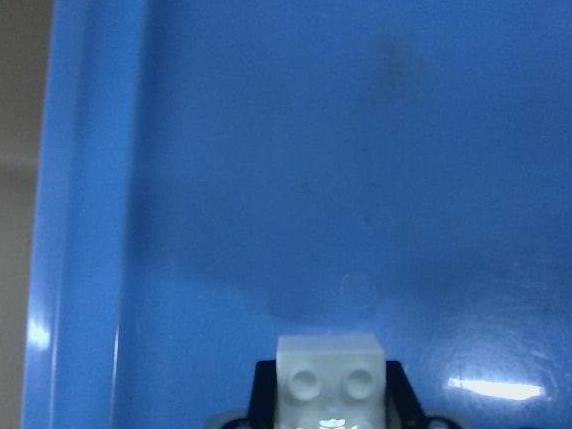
* **depth to the point at (344, 378):** 0.131m
* **depth at the point at (224, 96):** 0.194m
* **the point at (213, 191) → the point at (344, 378) length:** 0.098m
* **measured distance the point at (224, 96) to the point at (214, 152):** 0.024m
* **the point at (214, 152) range from camera:** 0.195m
* **direct distance the point at (329, 194)–the point at (452, 249):** 0.055m
